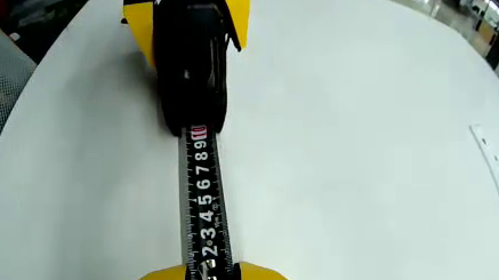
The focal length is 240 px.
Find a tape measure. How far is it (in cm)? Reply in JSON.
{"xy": [209, 261], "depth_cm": 11.3}
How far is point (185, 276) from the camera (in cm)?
8.9
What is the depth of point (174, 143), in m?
0.171
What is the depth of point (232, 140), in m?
0.173
